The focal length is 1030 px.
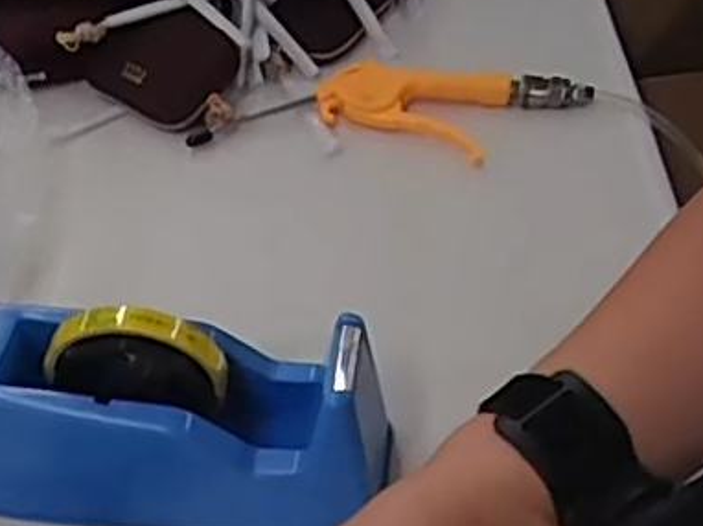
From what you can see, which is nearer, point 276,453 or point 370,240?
point 276,453

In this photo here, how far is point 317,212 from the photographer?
27.60 inches

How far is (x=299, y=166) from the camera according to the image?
0.712 m

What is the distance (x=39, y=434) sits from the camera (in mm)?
485

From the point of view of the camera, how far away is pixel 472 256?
690 mm

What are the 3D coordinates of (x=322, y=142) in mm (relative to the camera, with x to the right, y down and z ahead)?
(-20, -85, 719)

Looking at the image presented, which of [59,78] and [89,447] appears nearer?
[89,447]

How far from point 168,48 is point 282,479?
39.6 centimetres

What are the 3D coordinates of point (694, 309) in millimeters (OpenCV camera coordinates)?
(128, 17, 383)

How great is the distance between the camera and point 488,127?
2.359 feet

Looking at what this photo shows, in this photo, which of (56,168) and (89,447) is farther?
(56,168)

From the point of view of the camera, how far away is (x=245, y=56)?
762mm

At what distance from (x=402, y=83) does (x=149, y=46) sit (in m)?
0.191

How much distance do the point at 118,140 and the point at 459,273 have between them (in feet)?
0.846

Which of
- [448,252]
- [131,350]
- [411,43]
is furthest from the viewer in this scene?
[411,43]

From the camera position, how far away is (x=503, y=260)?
68.9 cm

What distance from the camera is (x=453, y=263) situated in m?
0.689

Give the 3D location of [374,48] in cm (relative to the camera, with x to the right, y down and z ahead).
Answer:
(1.8, -16.6, 79.2)

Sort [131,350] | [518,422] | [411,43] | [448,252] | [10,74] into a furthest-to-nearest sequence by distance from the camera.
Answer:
[411,43] > [10,74] > [448,252] > [131,350] > [518,422]

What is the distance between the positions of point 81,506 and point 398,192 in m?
0.296

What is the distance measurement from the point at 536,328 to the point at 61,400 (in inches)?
13.35

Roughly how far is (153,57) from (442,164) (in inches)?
9.30

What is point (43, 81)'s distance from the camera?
2.572 ft
